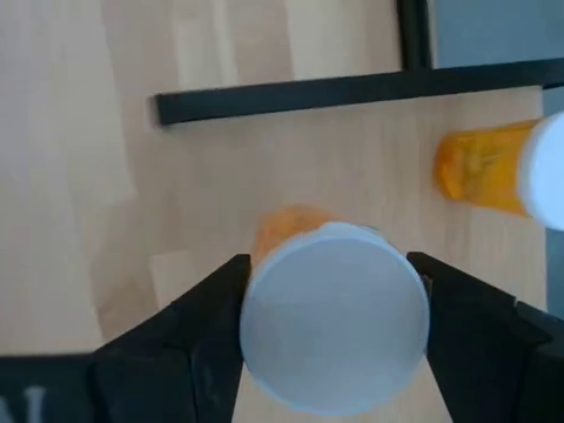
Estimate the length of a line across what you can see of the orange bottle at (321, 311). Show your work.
Actual span ≈ 4.3 cm
Endpoints: (245, 297), (428, 332)
Span in the image = √((428 - 245)² + (332 - 297)²) = 186 px
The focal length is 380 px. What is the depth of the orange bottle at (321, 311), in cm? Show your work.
Depth = focal length · actual span / span in the image = 380 · 4.3 / 186 = 8.8 cm
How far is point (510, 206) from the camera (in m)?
0.151
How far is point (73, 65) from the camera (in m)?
0.283
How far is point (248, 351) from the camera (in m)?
0.083
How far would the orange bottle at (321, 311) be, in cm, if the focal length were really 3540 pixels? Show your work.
Depth = focal length · actual span / span in the image = 3540 · 4.3 / 186 = 81.8 cm
